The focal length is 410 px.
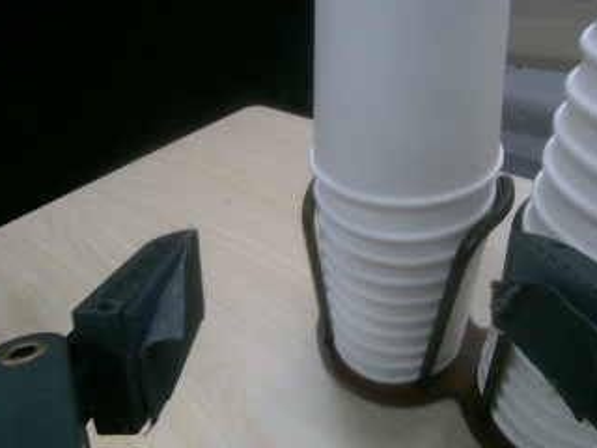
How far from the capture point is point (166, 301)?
7.8 cm

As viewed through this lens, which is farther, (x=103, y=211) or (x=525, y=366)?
(x=103, y=211)

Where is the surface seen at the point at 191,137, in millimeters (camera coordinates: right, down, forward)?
(-150, -121, 572)

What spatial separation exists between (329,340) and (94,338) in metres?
0.218

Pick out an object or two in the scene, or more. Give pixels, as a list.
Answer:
- wire holder (469, 245)

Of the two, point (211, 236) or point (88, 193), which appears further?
point (88, 193)

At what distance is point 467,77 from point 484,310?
0.199 meters

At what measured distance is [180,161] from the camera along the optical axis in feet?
1.711

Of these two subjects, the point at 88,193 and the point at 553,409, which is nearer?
the point at 553,409

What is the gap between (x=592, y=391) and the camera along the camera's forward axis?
6.8 centimetres

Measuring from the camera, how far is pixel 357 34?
0.140 m

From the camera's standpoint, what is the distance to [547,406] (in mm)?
178

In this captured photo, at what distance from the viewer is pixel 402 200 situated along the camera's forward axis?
0.163 metres

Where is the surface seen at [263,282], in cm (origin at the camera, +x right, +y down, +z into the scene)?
(-2.8, 4.9, 33.8)

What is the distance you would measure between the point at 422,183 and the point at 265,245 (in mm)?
231

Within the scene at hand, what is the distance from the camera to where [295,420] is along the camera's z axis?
0.808 feet

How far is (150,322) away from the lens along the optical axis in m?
0.073

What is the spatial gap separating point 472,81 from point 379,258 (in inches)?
3.16
